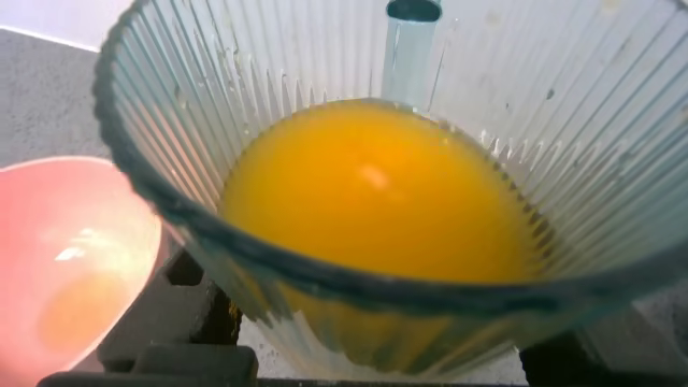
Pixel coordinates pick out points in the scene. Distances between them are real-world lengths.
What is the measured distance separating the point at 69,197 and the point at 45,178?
0.017m

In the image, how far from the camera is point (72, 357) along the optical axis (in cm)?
21.4

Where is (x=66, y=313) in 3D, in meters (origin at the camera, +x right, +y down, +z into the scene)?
(-0.184, 0.077, 0.231)

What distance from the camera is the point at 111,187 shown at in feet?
0.740

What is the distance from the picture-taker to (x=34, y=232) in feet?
0.754

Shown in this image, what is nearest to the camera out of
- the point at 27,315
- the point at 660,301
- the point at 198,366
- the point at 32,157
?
the point at 198,366

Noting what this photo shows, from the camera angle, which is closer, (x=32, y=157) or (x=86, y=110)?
(x=32, y=157)

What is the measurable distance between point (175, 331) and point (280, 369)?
0.170 metres

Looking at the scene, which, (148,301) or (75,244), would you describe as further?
(75,244)

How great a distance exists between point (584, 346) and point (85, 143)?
0.405 m

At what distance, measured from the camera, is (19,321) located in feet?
0.726

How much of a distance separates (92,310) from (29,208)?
78 mm

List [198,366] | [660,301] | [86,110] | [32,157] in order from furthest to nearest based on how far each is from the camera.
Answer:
1. [86,110]
2. [32,157]
3. [660,301]
4. [198,366]

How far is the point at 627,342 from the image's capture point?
0.210ft

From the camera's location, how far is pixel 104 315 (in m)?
0.229

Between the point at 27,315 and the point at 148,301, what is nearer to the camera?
the point at 148,301

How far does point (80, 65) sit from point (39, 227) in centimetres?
28.1

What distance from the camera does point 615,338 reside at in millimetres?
65

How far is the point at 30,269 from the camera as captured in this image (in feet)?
0.757

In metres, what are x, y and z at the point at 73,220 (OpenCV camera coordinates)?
(-0.183, 0.016, 0.236)

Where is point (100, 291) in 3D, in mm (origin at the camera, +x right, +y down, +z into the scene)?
(-166, 65, 238)

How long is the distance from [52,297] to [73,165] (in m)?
0.094

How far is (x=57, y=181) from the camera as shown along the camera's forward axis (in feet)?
0.731
